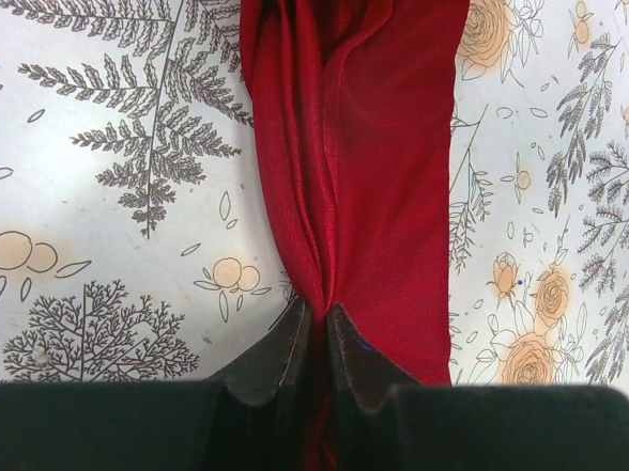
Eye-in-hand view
For the next grasp on the red cloth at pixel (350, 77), shift left or shift right?
A. right B. left
A. right
Moving forward 8 cm along where it's aimed, does the hand stay short of the red cloth?
A. No B. Yes
A. No
